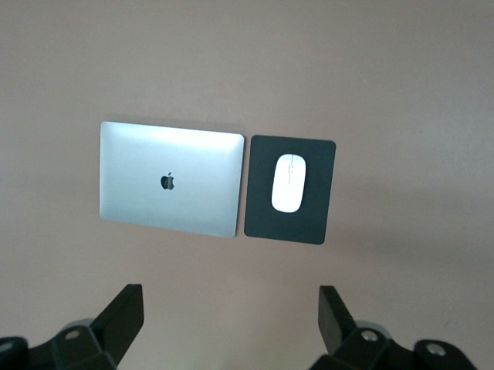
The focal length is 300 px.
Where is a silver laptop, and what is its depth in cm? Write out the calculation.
Position in the image: (168, 177)
Edges: (100, 172), (240, 186)
Apparent span = sqrt((240 - 100)**2 + (186 - 172)**2) = 141 px
Real span ~ 30.3 cm
Distance = focal length * real span / apparent span = 300 * 30.3 / 141 = 64.5 cm
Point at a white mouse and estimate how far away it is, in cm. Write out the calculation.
Position in the image: (289, 181)
Edges: (284, 212), (293, 154)
Apparent span = sqrt((293 - 284)**2 + (212 - 154)**2) = 59 px
Real span ~ 11.5 cm
Distance = focal length * real span / apparent span = 300 * 11.5 / 59 = 58.5 cm
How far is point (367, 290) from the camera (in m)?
0.60
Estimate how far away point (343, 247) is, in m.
0.60
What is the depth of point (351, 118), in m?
0.56
